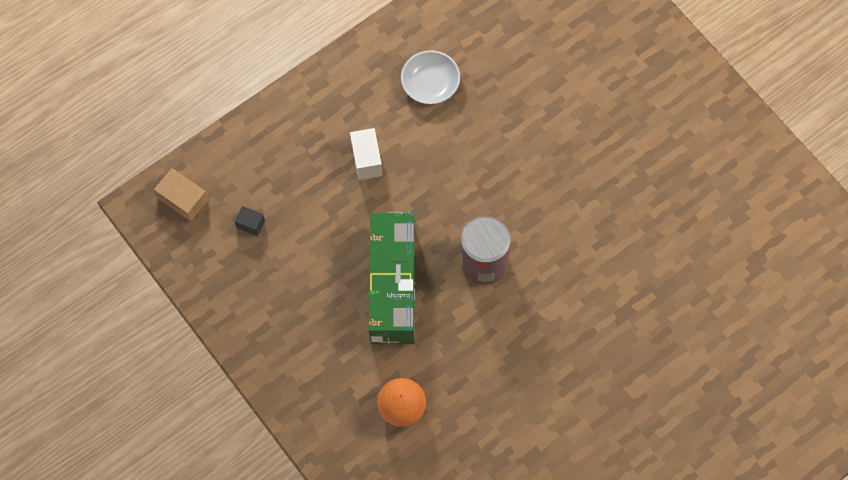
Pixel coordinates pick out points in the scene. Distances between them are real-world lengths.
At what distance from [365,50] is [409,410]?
2.072 ft

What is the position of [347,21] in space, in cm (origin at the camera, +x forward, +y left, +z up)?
(392.7, 16.6, 47.5)

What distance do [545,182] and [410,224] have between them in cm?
24.3

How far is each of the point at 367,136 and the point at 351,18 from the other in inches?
44.50

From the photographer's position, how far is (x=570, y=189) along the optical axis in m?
2.861

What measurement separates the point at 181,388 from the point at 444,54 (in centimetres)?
107.0

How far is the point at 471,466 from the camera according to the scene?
270.6 cm

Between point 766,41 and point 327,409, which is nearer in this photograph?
point 327,409

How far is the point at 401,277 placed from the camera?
2.741m

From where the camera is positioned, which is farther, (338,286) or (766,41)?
(766,41)

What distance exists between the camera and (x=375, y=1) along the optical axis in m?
3.943

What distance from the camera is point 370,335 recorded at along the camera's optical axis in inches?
107.65

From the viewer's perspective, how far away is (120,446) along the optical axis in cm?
360.0

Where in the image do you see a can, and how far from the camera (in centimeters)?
[485,250], 271.0 centimeters

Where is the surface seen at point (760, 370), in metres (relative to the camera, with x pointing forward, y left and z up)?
(2.751, -0.512, -0.199)

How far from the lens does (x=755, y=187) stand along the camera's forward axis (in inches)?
112.47

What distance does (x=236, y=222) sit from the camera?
2.820m
